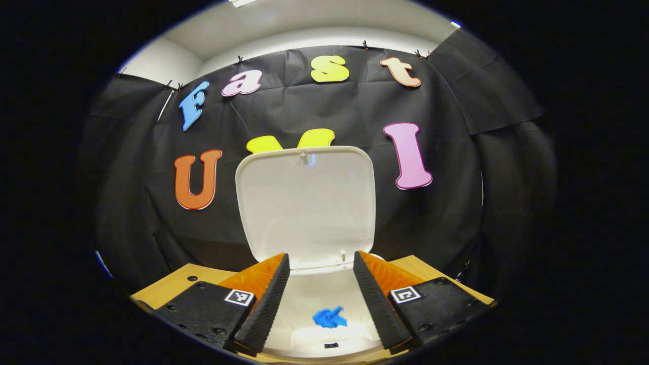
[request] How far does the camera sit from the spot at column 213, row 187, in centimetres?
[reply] About 53.9cm.
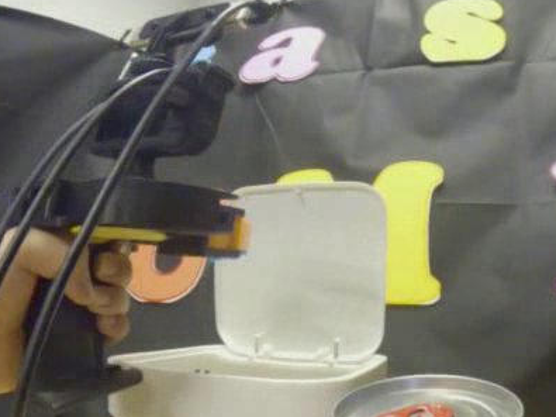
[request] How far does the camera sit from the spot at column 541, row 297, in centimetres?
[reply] About 62.3cm.
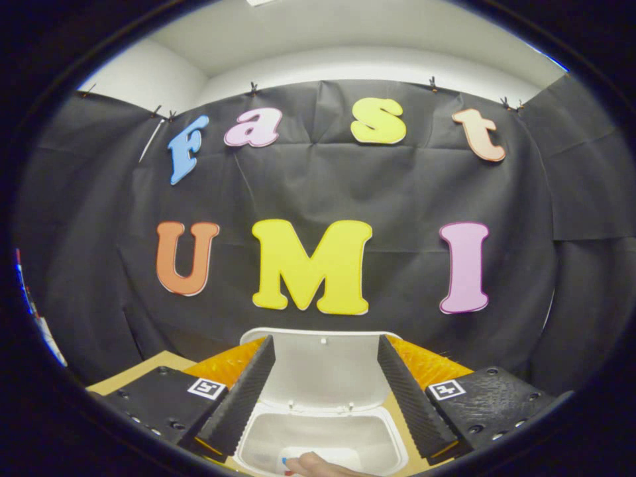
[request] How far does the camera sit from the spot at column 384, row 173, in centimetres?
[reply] About 58.7cm.
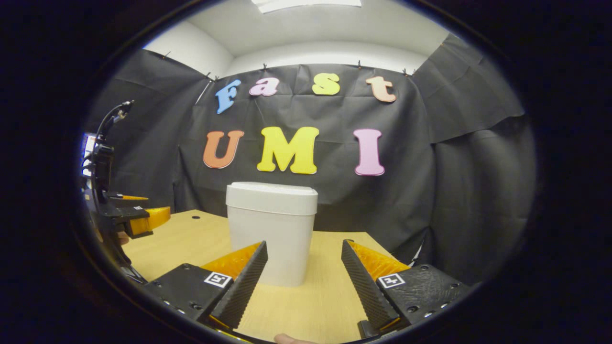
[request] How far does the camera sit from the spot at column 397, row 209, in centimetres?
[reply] About 76.0cm.
